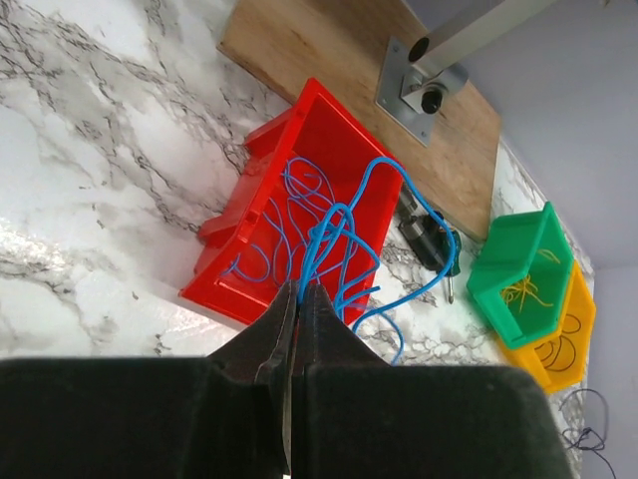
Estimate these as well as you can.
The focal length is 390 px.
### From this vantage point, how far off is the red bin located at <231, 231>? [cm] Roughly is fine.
Somewhere near 25 cm.

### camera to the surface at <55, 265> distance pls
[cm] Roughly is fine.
Close to 24 cm.

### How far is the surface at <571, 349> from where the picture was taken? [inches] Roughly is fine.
24 in or so.

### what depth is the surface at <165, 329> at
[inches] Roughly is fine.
Around 11 in.

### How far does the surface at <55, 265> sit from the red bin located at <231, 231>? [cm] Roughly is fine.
Looks like 11 cm.

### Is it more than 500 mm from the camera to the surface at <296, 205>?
no

